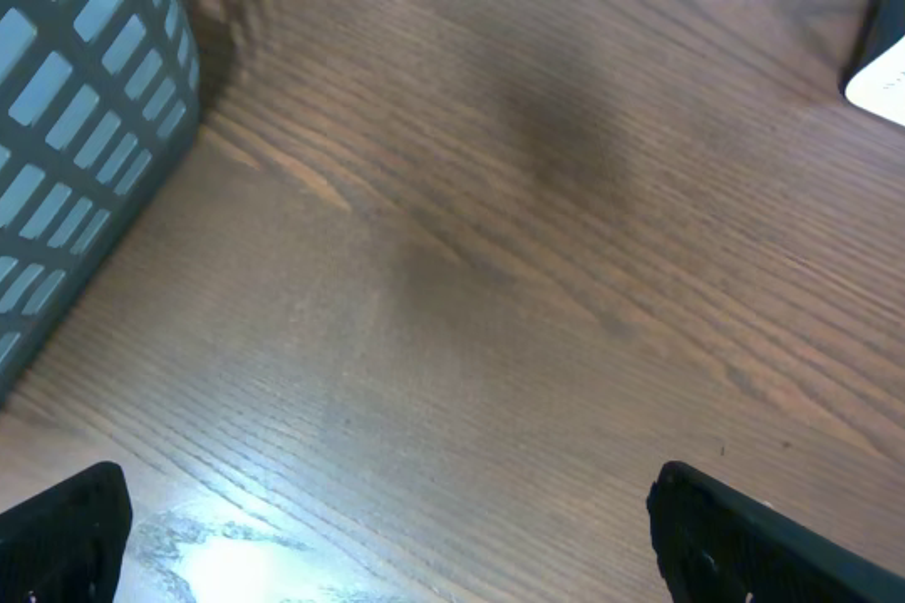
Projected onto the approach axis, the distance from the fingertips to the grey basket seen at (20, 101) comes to 12cm.
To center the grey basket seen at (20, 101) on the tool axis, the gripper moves 12cm left and 5cm up.
